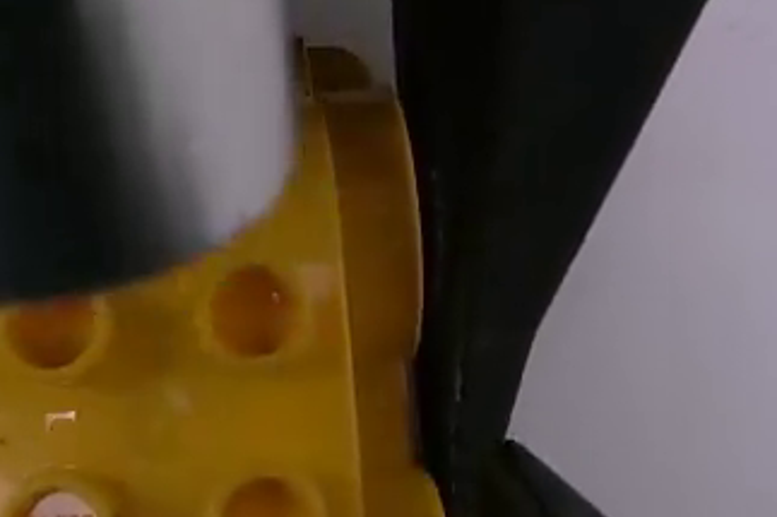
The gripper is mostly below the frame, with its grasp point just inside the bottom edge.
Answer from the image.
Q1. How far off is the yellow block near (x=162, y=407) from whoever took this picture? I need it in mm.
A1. 86 mm

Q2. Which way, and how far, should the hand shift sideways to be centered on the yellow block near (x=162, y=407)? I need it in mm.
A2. 8 mm left

